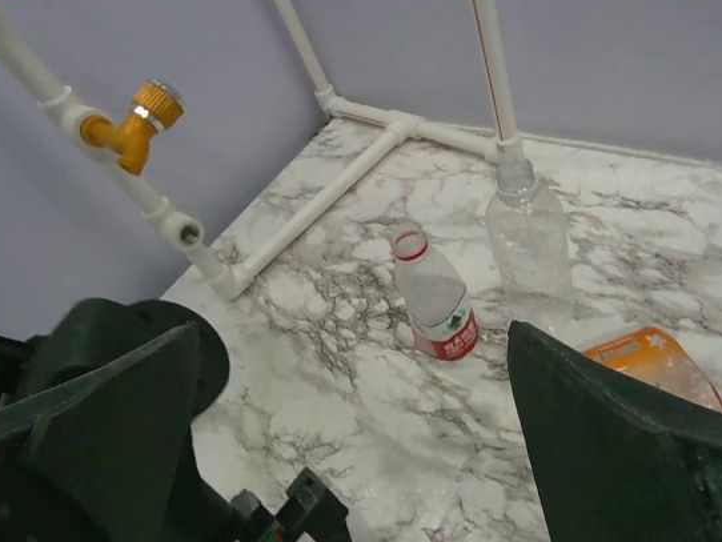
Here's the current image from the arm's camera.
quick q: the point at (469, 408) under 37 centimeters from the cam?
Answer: nope
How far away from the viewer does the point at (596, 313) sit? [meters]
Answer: 0.519 meters
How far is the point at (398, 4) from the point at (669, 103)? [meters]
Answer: 0.357 meters
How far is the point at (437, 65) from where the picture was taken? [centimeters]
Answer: 73.0 centimeters
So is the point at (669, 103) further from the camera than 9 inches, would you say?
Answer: yep
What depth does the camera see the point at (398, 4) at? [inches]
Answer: 27.0 inches
